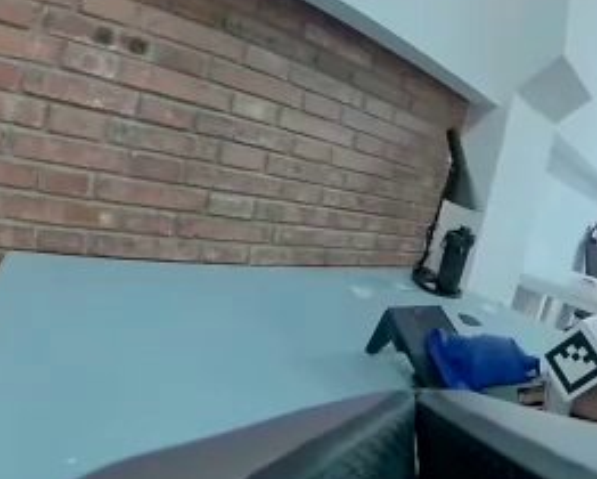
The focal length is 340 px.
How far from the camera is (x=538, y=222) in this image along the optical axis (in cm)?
171.5

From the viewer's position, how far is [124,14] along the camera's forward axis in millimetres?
631

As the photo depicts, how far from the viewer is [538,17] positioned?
0.87 meters

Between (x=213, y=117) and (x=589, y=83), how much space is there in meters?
1.33

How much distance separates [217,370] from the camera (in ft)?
1.59

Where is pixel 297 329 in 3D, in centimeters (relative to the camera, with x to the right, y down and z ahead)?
(-0.6, 16.4, 63.6)

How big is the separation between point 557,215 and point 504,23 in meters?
1.50

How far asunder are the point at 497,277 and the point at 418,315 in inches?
34.53

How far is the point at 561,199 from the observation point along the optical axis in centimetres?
180.6

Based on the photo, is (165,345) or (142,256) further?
(142,256)

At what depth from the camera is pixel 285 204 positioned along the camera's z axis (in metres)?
0.92

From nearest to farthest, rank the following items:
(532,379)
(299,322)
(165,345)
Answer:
(532,379) < (165,345) < (299,322)

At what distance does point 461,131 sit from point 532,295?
1251mm

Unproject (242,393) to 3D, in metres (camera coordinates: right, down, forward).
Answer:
(-0.078, 0.197, 0.447)

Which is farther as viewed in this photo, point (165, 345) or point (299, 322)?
point (299, 322)

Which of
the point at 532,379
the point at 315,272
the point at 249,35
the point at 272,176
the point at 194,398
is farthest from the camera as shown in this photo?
the point at 315,272

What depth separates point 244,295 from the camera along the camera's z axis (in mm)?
743

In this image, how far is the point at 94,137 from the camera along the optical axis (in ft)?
2.25

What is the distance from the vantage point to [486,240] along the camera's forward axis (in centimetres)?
109.0

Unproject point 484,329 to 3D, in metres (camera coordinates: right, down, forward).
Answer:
(0.435, 0.229, 0.738)

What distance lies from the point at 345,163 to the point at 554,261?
196.3cm

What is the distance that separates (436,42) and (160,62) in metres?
0.70

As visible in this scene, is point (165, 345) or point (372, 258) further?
point (372, 258)
